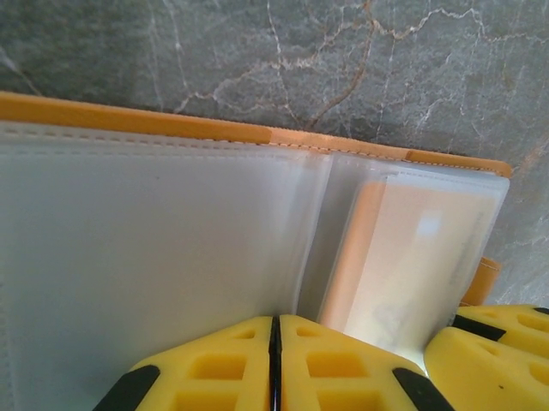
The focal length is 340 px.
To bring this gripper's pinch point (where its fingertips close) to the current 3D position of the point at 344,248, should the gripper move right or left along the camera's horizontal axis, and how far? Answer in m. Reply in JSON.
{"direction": "right", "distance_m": 0.017}

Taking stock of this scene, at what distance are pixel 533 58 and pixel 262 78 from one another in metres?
0.110

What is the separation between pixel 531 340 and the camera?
107mm

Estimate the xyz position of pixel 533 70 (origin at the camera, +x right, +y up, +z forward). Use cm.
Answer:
(9.5, 4.9, 12.1)

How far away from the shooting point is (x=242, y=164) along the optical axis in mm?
67

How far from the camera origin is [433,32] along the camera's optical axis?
0.089 metres

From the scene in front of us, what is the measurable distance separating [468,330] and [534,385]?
0.032 meters

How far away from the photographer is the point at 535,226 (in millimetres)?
176

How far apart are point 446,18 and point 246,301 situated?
3.57 inches

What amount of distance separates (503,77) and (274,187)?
0.314ft

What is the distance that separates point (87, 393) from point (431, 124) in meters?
0.111

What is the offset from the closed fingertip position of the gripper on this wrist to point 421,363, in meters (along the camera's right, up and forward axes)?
(0.052, -0.020, 0.023)

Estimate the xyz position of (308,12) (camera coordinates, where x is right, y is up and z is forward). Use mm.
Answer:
(8, 40, 69)

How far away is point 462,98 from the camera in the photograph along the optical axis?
4.15 inches

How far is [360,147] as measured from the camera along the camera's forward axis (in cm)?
8.7

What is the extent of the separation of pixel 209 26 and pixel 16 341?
63 mm

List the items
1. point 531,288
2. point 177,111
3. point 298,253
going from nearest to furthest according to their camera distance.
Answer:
point 177,111, point 298,253, point 531,288

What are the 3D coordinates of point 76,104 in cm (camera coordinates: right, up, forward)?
(-3.0, 1.6, 5.2)

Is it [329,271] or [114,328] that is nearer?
[114,328]

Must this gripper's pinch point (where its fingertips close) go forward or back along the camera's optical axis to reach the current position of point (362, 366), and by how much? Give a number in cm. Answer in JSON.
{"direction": "back", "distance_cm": 2.9}

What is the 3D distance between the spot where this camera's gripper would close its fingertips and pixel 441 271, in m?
0.054

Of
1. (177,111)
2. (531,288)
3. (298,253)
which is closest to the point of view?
(177,111)

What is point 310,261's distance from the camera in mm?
88

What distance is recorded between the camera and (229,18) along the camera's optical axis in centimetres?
6.1

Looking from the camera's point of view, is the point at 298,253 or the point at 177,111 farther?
the point at 298,253

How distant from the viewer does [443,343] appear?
10.8 cm
